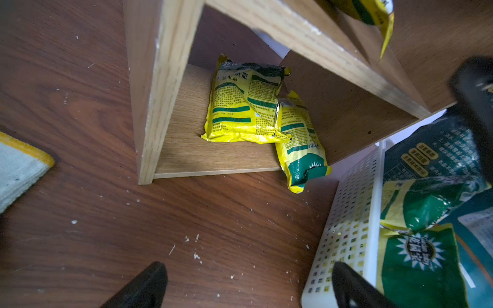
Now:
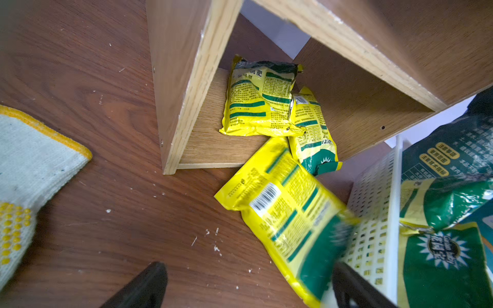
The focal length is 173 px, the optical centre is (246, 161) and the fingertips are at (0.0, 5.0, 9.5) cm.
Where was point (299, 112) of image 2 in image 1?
[285, 114]
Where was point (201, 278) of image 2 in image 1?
[179, 288]
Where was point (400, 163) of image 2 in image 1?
[383, 163]
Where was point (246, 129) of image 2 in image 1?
[230, 135]
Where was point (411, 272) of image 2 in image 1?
[389, 274]
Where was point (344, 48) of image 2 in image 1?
[324, 59]
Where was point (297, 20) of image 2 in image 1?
[268, 30]
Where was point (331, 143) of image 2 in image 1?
[318, 147]
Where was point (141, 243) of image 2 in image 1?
[112, 255]
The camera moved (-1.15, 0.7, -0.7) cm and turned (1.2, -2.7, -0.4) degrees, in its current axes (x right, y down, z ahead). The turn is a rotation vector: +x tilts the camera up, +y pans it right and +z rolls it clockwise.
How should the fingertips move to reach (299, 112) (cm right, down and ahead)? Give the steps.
Same point in image 1: (285, 114)
Lens distortion: small
Without the rotation = (285, 114) rotated by (-1.2, 2.7, 0.4) degrees = (294, 118)
Parallax in y = 118 - 112 = 6 px, too small to triangulate
Depth by eye ≈ 24.8 cm
Right of the camera ≈ 7.6 cm
Down from the camera ≈ -6.6 cm
Offset = (right, down, depth) - fingertips = (7.6, -6.6, 24.8) - (0.0, 5.0, 9.5) = (7.6, -11.6, 15.3) cm
Between the fingers? no
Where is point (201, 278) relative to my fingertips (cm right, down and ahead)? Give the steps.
Same point in image 1: (179, 288)
Lens distortion: small
Without the rotation = (179, 288) rotated by (-1.2, 2.7, 0.4) degrees = (186, 291)
Parallax in x = 186 - 201 = -15 px
Pixels from centre = 186 - 246 = -60 px
Depth = (focal length · move right - pixels from centre · move ahead) / parallax = (173 · (-1.15) - (-60) · (-0.7)) / (-15) = (-198.95 - 42) / (-15) = -240.95 / (-15) = 16.1 cm
Right of the camera ≈ -4.2 cm
Down from the camera ≈ 10.1 cm
Offset = (right, down, depth) - fingertips = (-4.2, 10.1, 16.1) - (0.0, 5.0, 9.5) = (-4.2, 5.1, 6.6) cm
Between the fingers? no
